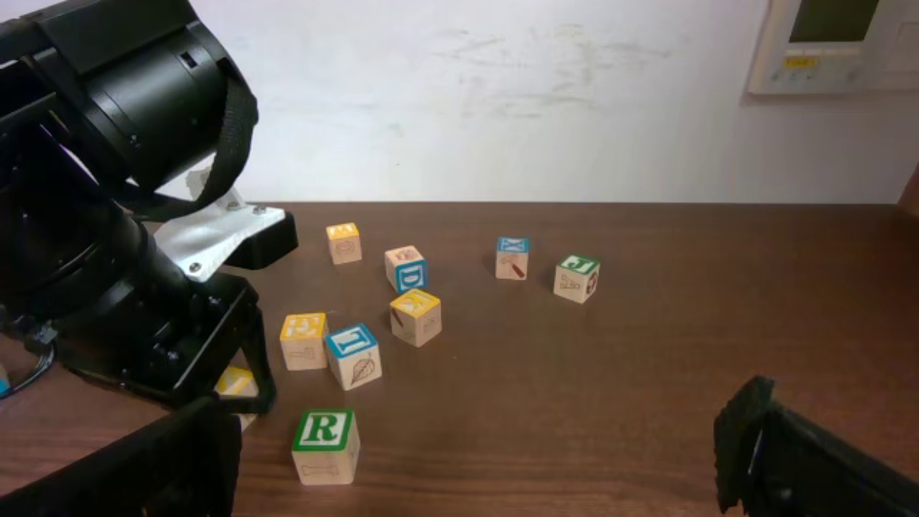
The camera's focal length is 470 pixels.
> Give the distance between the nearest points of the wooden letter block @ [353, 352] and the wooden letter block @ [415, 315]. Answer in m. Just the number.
0.03
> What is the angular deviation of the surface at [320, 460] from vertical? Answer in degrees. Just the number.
0
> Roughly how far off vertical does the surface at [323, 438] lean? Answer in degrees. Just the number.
89
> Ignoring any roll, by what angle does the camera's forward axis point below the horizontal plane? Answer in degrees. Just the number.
30
